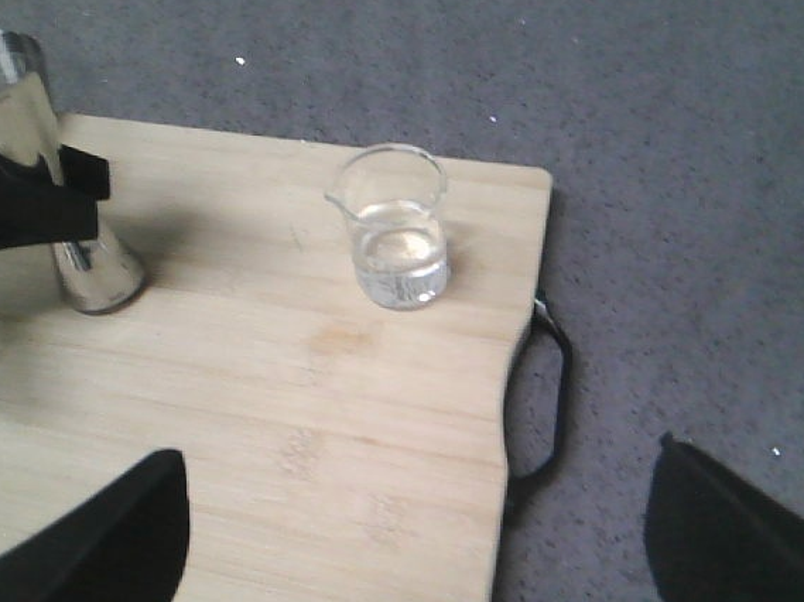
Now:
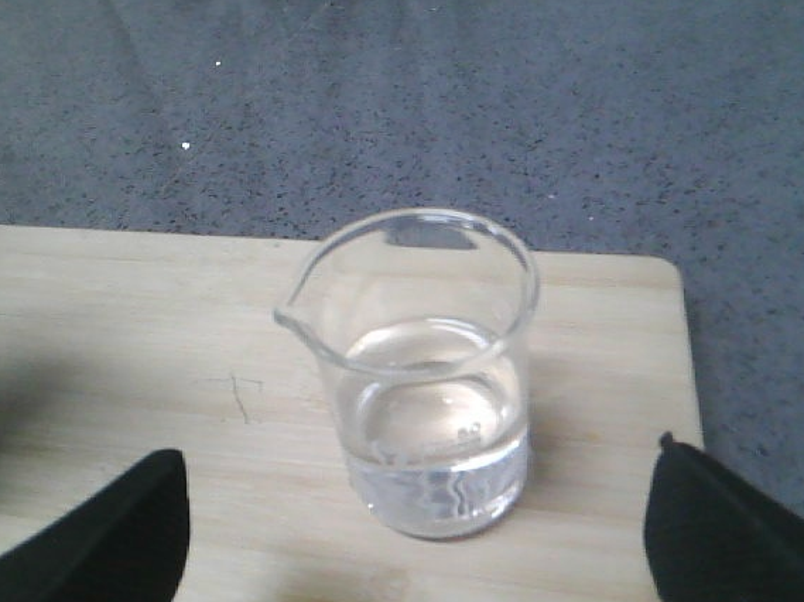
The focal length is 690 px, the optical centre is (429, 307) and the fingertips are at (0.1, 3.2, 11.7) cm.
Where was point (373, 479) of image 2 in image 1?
[368, 278]
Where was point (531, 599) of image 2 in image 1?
[440, 335]
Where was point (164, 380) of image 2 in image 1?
[252, 227]
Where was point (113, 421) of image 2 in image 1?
[228, 247]
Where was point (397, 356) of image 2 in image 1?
[382, 217]
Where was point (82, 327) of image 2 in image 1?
[198, 192]
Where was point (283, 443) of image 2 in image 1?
[321, 262]
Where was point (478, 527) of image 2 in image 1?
[418, 305]
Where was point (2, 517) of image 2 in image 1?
[178, 291]
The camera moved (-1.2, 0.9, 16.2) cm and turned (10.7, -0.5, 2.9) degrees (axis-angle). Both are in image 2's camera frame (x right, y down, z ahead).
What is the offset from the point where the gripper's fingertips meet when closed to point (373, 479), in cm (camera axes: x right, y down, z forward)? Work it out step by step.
In image 1: (368, 278)
Lens distortion: small
Without the rotation = (368, 278) rotated by (-10.7, 0.5, -2.9) degrees = (375, 411)
Shift in y = 411 - 479 = -68 px
Pixels from centre = 411 - 307 = 104 px
Depth = (focal length · move down - pixels from centre · move ahead) / shift = (690 · 0.9 - 104 · 16.2) / (-68) = (621 - 1684.8) / (-68) = -1063.8 / (-68) = 15.6 cm
Right of the camera = (x - centre x) · depth / focal length = (373 - 429) · 15.6 / 690 = -1.3 cm
Down from the camera = (y - centre y) · depth / focal length = (479 - 307) · 15.6 / 690 = 3.9 cm
Offset = (right, down, depth) - fingertips = (-1.3, 3.9, 15.6) - (0.1, 3.2, 11.7) = (-1.4, 0.7, 3.9) cm
Between the fingers? no
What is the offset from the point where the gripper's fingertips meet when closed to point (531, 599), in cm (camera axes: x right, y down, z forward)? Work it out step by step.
In image 1: (440, 335)
Lens distortion: small
Without the rotation = (440, 335) rotated by (-10.7, 0.5, -2.9) degrees = (451, 466)
Shift in y = 466 - 599 = -133 px
Pixels from centre = 466 - 307 = 159 px
Depth = (focal length · move down - pixels from centre · move ahead) / shift = (690 · 0.9 - 159 · 16.2) / (-133) = (621 - 2575.8) / (-133) = -1954.8 / (-133) = 14.7 cm
Right of the camera = (x - centre x) · depth / focal length = (531 - 429) · 14.7 / 690 = 2.2 cm
Down from the camera = (y - centre y) · depth / focal length = (599 - 307) · 14.7 / 690 = 6.2 cm
Offset = (right, down, depth) - fingertips = (2.2, 6.2, 14.7) - (0.1, 3.2, 11.7) = (2.1, 3.0, 3.0) cm
Between the fingers? no
